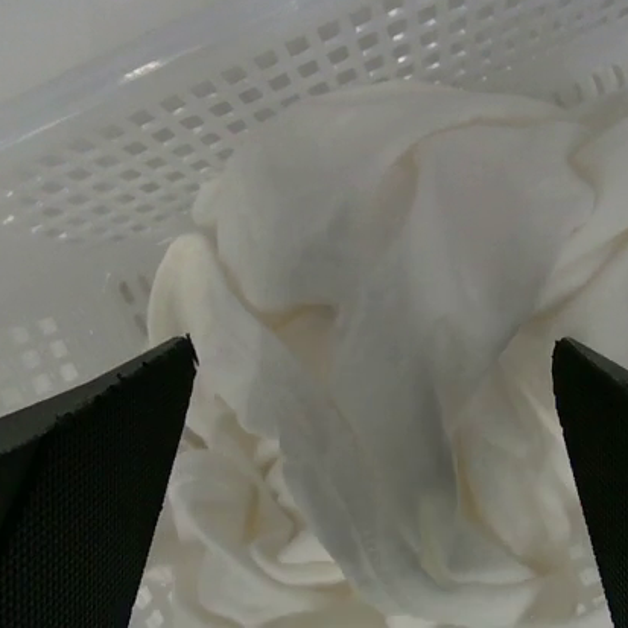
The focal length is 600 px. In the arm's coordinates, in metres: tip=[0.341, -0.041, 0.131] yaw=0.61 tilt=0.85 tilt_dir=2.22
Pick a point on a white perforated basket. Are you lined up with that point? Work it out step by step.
White perforated basket: pixel (41, 210)
Going straight down, the gripper lands at: (371, 342)
Offset right in the image ~ -0.117 m
Offset up in the image ~ 0.038 m
Image right, in the arm's axes = (cos(yaw), sin(yaw)) = (cos(0.61), sin(0.61)) = (0.820, 0.573)
Image up, in the arm's axes = (-sin(yaw), cos(yaw)) = (-0.573, 0.820)
Move = offset right * image right + offset up * image up = -0.117 * (0.820, 0.573) + 0.038 * (-0.573, 0.820) = (-0.118, -0.036) m
Goal = tip + move = (0.341, -0.041) + (-0.118, -0.036) = (0.223, -0.077) m
Length of the move = sqrt((-0.118)**2 + (-0.036)**2) = 0.123 m
Lined up (within 0.02 m)? 0.123 >= 0.02, so no
